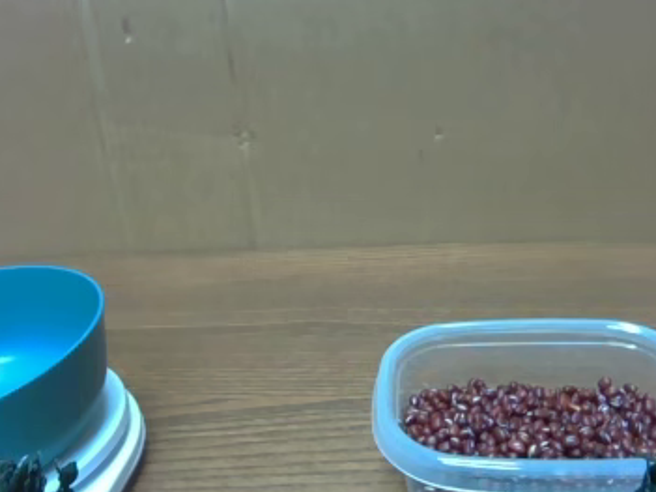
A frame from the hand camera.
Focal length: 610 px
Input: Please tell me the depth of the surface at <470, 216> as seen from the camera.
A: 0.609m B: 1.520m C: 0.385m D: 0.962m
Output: A: 0.609m
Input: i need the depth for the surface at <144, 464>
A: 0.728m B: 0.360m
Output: B: 0.360m
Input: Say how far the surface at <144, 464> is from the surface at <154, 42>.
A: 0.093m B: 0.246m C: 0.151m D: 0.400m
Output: D: 0.400m
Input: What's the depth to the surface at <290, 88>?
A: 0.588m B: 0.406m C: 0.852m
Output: A: 0.588m
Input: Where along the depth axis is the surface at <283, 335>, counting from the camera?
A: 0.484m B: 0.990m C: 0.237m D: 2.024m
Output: A: 0.484m
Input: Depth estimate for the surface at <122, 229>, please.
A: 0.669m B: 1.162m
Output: A: 0.669m
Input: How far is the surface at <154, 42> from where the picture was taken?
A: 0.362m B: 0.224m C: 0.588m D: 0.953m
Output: C: 0.588m
